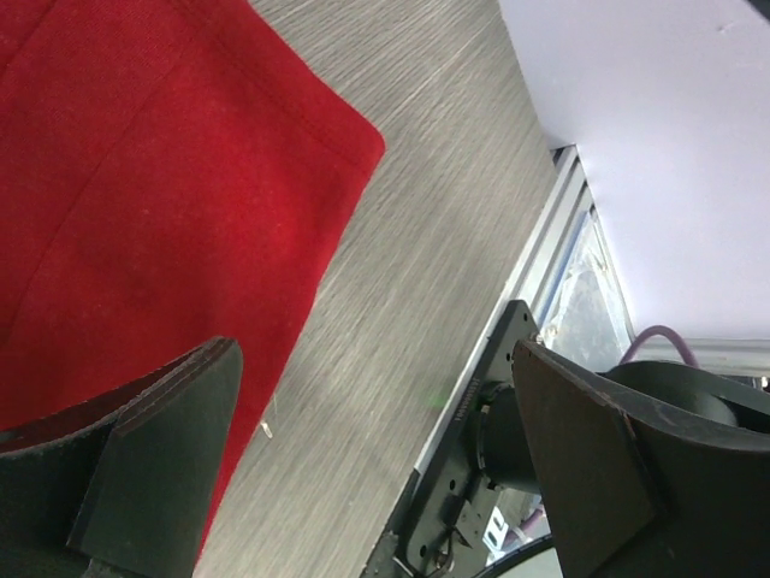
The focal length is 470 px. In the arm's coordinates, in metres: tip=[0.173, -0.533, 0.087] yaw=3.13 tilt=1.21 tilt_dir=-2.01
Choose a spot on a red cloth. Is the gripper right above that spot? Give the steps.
Red cloth: at (185, 174)
Spot straight below the gripper: (268, 350)
Gap right in the image ≈ -0.036 m
Gap up in the image ≈ 0.064 m
Image right, in the arm's axes = (cos(yaw), sin(yaw)) = (cos(3.13), sin(3.13)) = (-1.000, 0.012)
Image up, in the arm's axes = (-sin(yaw), cos(yaw)) = (-0.012, -1.000)
Move = gap right × image right + gap up × image up = -0.036 × (-1.000, 0.012) + 0.064 × (-0.012, -1.000) = (0.035, -0.064) m
Goal = tip + move = (0.173, -0.533) + (0.035, -0.064) = (0.208, -0.597) m
Length of the move = √(0.035² + (-0.064)²) = 0.073 m
Lined up (within 0.02 m)? 0.073 ≥ 0.02, so no
